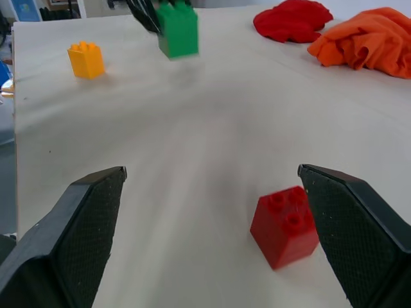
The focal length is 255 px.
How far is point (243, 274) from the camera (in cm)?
15.3
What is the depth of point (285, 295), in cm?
14.3
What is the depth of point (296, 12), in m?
0.56
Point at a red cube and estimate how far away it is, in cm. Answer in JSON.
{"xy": [284, 226], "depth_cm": 13.9}
